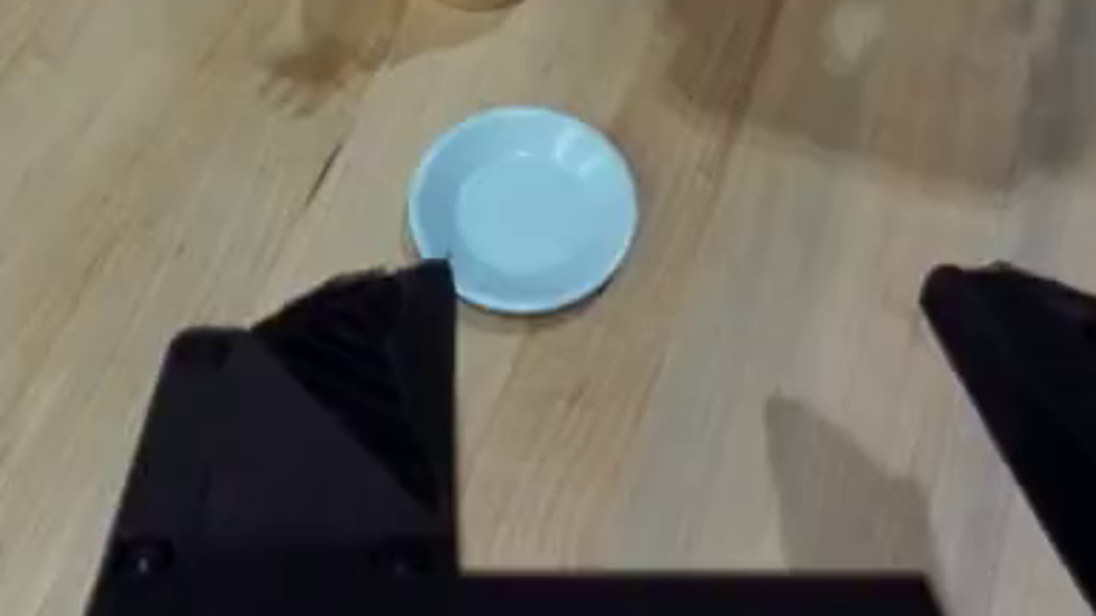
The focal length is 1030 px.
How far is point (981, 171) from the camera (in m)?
0.369
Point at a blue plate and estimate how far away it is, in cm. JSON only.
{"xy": [526, 185], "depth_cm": 36.8}
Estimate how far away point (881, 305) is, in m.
0.348
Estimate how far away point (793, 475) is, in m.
0.323
